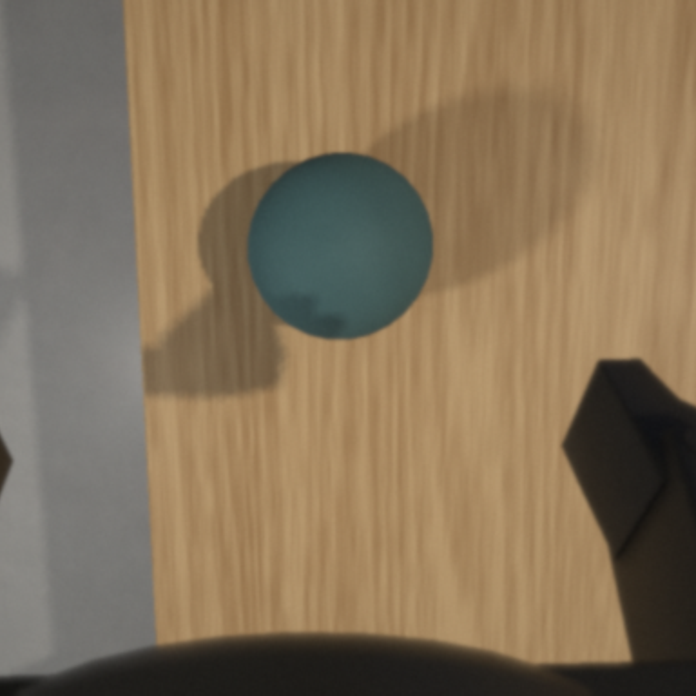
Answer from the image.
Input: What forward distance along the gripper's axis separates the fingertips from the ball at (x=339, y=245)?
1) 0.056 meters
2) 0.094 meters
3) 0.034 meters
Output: 2) 0.094 meters
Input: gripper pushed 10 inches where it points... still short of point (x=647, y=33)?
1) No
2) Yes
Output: 1) No
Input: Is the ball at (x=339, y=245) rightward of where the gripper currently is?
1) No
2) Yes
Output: 2) Yes
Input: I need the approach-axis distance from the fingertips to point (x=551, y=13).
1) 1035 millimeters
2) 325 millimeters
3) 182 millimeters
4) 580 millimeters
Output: 3) 182 millimeters
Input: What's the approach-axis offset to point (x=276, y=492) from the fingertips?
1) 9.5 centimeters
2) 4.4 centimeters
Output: 1) 9.5 centimeters
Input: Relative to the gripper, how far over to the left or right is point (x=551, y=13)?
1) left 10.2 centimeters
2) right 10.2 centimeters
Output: 2) right 10.2 centimeters
